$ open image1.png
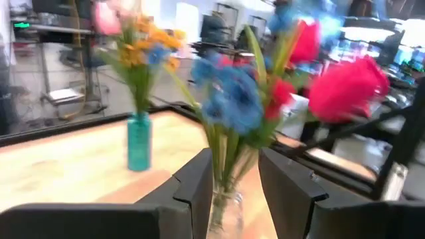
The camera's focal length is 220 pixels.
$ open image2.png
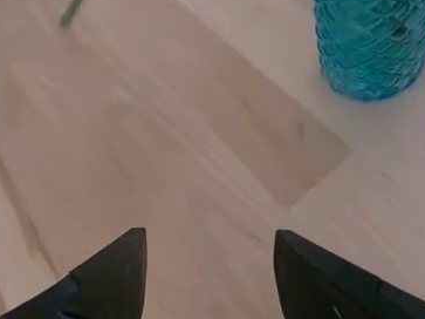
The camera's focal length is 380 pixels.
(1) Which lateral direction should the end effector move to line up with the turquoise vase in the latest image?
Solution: Right.
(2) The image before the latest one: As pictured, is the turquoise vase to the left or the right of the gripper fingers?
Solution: Left.
